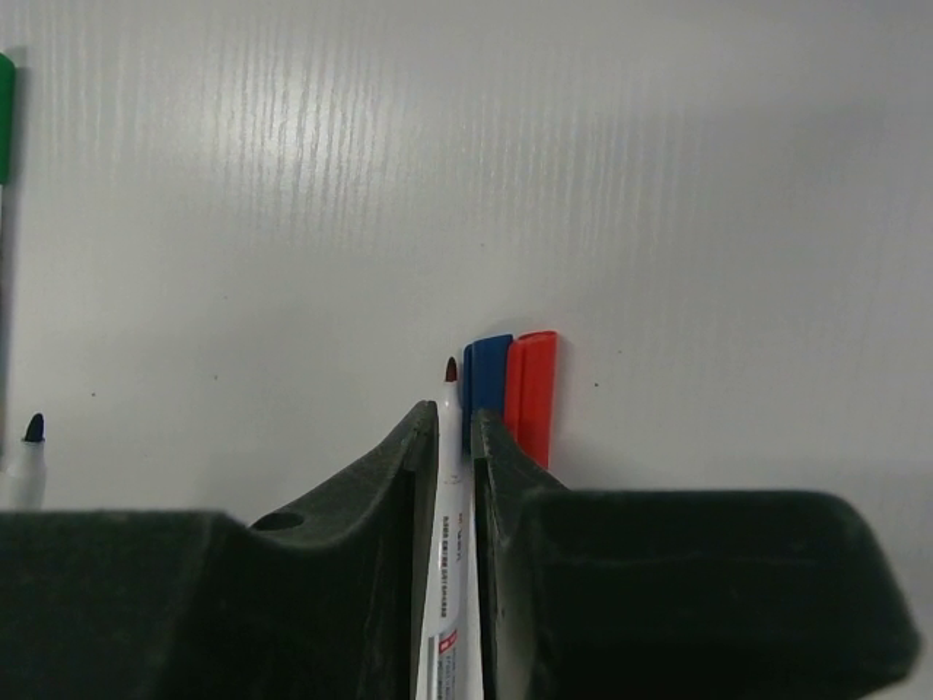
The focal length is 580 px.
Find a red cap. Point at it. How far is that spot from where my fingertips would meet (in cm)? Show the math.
Where the fingertips would meet: at (465, 410), depth ≈ 14.9 cm
Red cap: at (532, 353), depth ≈ 15.8 cm
Forward = object depth - fingertip depth = 15.8 - 14.9 = 0.9 cm
Right of the fingertips ≈ 1.8 cm
Down from the fingertips ≈ -1.5 cm
Straight-line distance = √(forward² + right² + down²) = √(0.9² + 1.8² + (-1.5)²) = 2.5 cm
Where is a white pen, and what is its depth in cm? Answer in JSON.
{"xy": [24, 470], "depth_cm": 13.5}
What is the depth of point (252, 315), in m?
0.18
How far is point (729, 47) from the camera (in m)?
0.15
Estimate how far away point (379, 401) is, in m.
0.18
